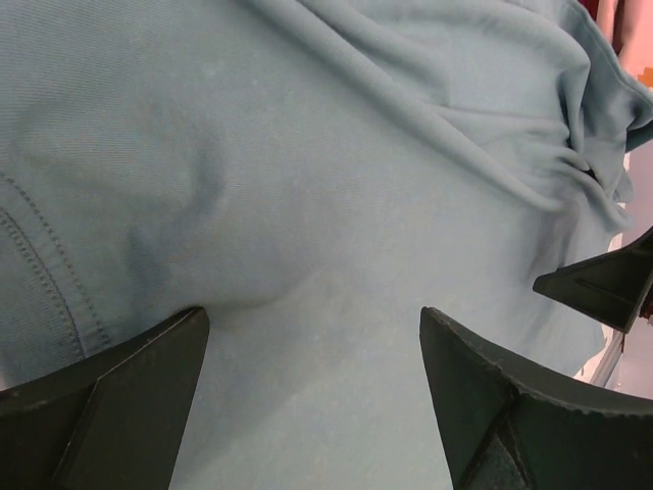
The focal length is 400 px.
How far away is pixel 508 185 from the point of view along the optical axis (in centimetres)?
31.0

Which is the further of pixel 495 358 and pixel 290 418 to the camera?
pixel 290 418

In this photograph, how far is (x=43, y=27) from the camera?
10.6 centimetres

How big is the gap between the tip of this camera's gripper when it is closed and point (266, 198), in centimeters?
5.1

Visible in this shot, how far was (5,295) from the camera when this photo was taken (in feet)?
0.36

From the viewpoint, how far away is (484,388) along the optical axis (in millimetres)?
87

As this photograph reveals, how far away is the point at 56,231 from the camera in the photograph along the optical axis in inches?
4.57

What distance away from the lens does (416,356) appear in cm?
26.2

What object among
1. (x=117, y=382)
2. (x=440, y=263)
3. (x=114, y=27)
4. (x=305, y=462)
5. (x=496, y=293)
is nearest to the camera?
(x=117, y=382)

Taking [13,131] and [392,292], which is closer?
[13,131]

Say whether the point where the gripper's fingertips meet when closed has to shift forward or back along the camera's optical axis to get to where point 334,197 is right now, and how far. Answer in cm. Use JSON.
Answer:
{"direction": "forward", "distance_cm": 4.0}

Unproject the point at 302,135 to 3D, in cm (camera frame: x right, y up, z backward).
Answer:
(-1.3, 4.8, -17.0)

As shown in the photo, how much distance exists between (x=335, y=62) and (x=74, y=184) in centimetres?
11.6

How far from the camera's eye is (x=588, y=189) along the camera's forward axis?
444 mm

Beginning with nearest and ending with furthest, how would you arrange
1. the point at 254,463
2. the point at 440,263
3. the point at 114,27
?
the point at 114,27 < the point at 254,463 < the point at 440,263

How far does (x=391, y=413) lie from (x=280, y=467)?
3.41 inches

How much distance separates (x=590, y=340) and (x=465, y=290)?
423 millimetres

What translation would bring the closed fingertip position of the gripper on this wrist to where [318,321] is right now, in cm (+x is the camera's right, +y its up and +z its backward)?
(0.1, -1.1, -4.7)

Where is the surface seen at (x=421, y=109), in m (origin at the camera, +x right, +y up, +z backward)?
(0.049, 0.077, -0.219)

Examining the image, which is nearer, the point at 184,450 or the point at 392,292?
the point at 184,450

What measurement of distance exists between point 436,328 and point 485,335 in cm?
23.0

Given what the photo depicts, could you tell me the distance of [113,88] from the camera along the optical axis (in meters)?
0.12

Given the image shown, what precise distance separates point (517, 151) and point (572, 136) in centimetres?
11.4

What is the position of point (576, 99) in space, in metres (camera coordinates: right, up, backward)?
(0.218, 0.133, -0.351)

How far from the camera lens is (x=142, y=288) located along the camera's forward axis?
13.5cm

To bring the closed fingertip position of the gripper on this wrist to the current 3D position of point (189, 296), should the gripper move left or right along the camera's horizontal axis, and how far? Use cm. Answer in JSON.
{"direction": "left", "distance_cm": 4.5}

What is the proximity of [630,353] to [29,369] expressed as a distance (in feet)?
3.11
